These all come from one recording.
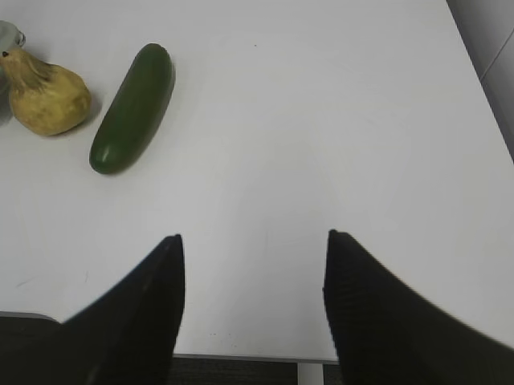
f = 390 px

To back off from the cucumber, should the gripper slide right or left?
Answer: Right.
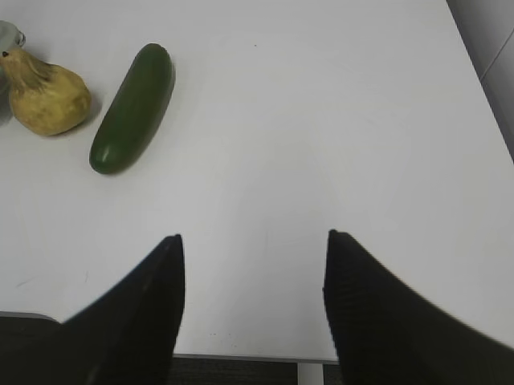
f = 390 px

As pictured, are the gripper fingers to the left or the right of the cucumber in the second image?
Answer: Right.
